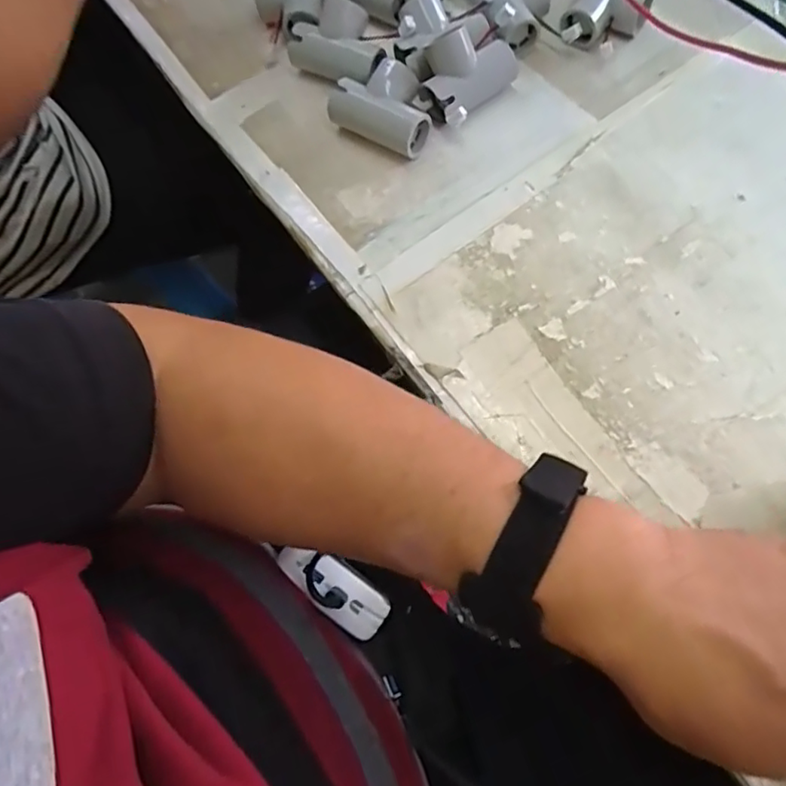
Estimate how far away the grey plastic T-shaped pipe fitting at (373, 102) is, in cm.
44.3
